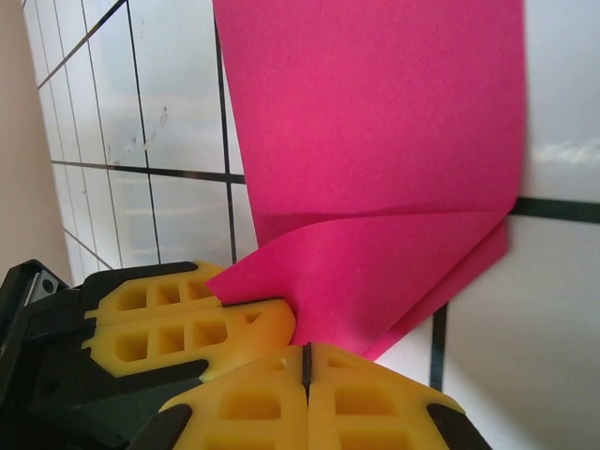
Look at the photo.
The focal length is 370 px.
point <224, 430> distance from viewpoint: 0.06 m
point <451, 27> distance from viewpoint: 0.08 m
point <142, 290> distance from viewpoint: 0.13 m
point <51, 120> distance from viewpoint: 0.48 m
